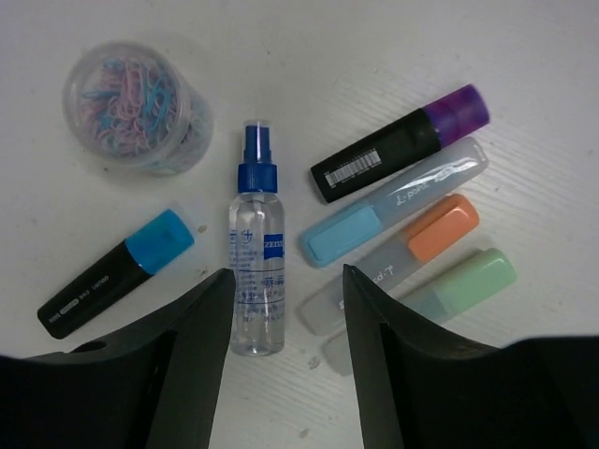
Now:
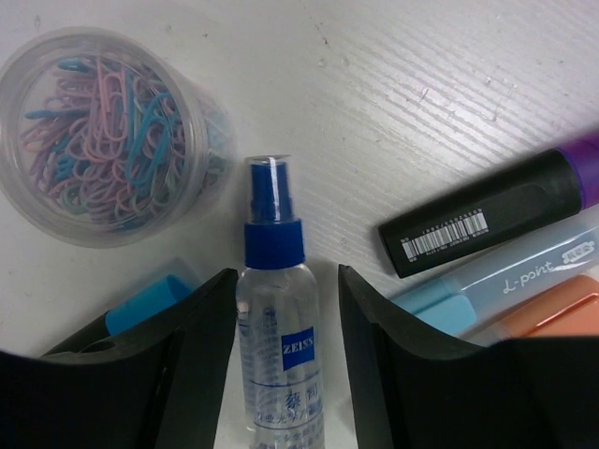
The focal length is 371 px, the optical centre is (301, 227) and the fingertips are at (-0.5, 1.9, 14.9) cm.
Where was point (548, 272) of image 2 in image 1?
[426, 189]
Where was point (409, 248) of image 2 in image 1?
[330, 178]
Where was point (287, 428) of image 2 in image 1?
[264, 303]
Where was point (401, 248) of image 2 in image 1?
[324, 179]
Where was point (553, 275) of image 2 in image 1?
[429, 190]
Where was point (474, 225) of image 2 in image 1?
[372, 160]
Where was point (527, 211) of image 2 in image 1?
[405, 148]
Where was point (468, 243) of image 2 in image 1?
[369, 172]
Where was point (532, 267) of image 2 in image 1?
[414, 186]
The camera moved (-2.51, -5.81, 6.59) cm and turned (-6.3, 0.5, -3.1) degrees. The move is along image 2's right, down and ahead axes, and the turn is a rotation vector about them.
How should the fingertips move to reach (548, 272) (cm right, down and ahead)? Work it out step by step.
Match in image 1: (426, 189)
Lens distortion: small
Corrected for the turn = (426, 189) rotated by (6.3, -0.5, 3.1) degrees = (427, 154)
Shift in x = 427 − 548 = -121 px
Pixels from centre = 427 − 301 = 126 px
Depth = (focal length × move right − pixels from centre × move ahead) ÷ shift = (371 × (-2.51) − 126 × 6.59) ÷ (-121) = (-931.21 − 830.34) ÷ (-121) = -1761.55 ÷ (-121) = 14.6 cm
Right of the camera ≈ 9.9 cm
Down from the camera ≈ 1.8 cm
From the fingertips = (right, down, depth) − fingertips = (9.9, 1.8, 14.6) − (-0.5, 1.9, 14.9) = (10.4, -0.1, -0.3) cm
Between the fingers? no
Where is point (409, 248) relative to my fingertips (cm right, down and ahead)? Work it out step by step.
Match in image 1: (330, 178)
Lens distortion: small
Corrected for the turn = (330, 178) rotated by (6.3, -0.5, 3.1) degrees = (331, 137)
Shift in y = 137 − 248 = -111 px
Pixels from centre = 137 − 227 = -90 px
Depth = (focal length × move down − pixels from centre × move ahead) ÷ shift = (371 × (-5.81) − (-90) × 6.59) ÷ (-111) = (-2155.51 − (-593.1)) ÷ (-111) = -1562.41 ÷ (-111) = 14.1 cm
Right of the camera = (x − centre x) × depth ÷ focal length = (409 − 301) × 14.1 ÷ 371 = 4.1 cm
Down from the camera = (y − centre y) × depth ÷ focal length = (248 − 227) × 14.1 ÷ 371 = 0.8 cm
From the fingertips = (right, down, depth) − fingertips = (4.1, 0.8, 14.1) − (-0.5, 1.9, 14.9) = (4.6, -1.1, -0.8) cm
Between the fingers? maybe
